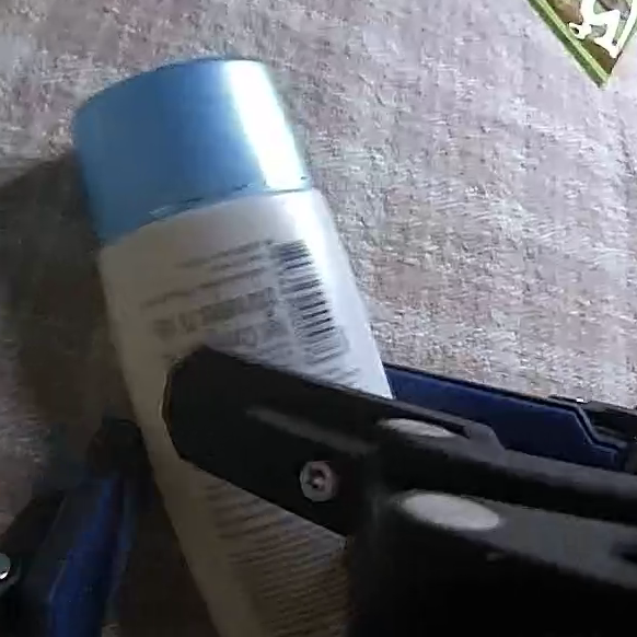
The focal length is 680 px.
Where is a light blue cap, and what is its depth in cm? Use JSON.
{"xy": [182, 136], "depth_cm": 11.9}
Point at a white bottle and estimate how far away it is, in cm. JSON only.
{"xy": [218, 234], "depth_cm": 11.5}
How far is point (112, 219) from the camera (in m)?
0.121
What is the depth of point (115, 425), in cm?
12.2
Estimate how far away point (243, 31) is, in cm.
16.8
